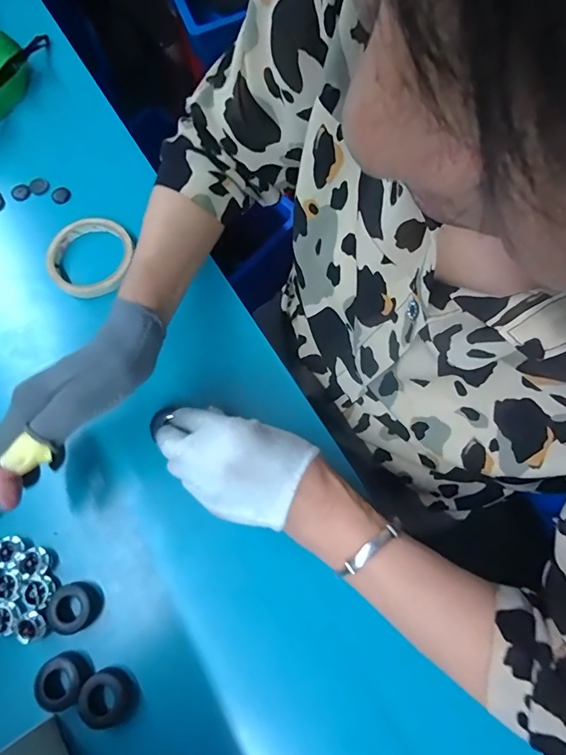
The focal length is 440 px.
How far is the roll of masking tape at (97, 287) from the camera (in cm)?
47.0
